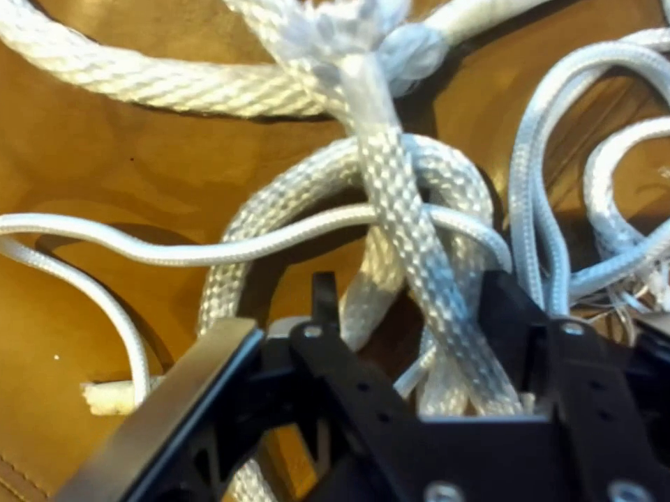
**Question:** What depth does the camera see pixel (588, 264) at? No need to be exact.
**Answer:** 187 millimeters.

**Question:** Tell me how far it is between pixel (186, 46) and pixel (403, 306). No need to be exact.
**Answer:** 131 millimeters.

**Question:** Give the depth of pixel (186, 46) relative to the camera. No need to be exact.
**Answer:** 197 millimeters.

